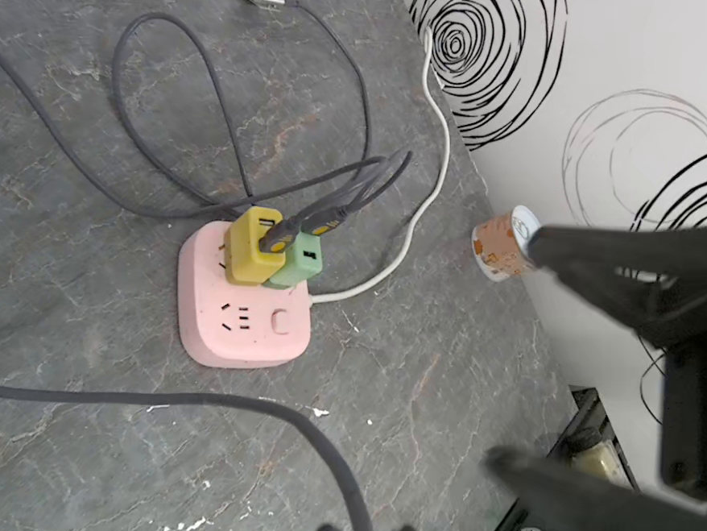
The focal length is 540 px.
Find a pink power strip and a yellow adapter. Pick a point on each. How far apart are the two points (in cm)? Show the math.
Pink power strip: pixel (241, 324), depth: about 38.3 cm
Yellow adapter: pixel (252, 267), depth: about 36.1 cm
Difference in the image plane: about 4.1 cm
Depth difference = 38.3 - 36.1 = 2.2 cm
Total distance = sqrt(difference in the image plane^2 + depth difference^2) = sqrt(4.1^2 + 2.2^2) = 4.7 cm
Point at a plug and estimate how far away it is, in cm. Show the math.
Location: (305, 260)
Edges: (285, 289), (319, 237)
Size in pixels = sqrt((319 - 285)^2 + (289 - 237)^2) = 62 px
Actual size: about 4.4 cm
Distance from the camera = focal length * actual size / size in pixels = 540 * 4.4 / 62 = 38.3 cm
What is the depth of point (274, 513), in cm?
38.6
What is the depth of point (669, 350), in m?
0.210
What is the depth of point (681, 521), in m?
0.132
